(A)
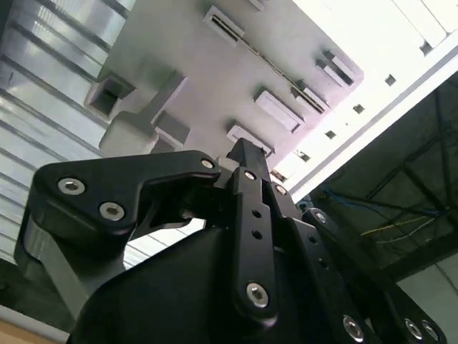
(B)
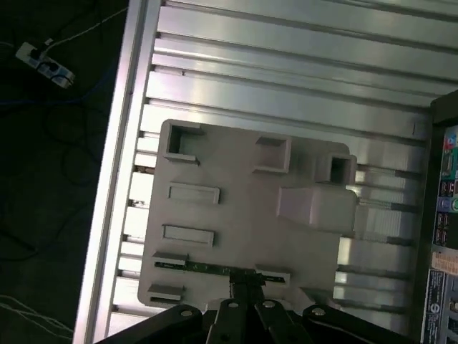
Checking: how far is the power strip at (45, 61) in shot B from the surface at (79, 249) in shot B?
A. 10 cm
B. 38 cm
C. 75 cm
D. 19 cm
C
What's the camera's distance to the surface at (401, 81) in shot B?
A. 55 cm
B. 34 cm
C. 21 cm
B
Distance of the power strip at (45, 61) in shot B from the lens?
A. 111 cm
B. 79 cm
A
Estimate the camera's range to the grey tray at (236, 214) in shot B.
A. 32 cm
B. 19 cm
A
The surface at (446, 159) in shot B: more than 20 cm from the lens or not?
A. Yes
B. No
A
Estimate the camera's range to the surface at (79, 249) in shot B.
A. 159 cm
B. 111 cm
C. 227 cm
B
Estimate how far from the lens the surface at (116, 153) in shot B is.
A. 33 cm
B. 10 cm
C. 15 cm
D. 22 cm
A
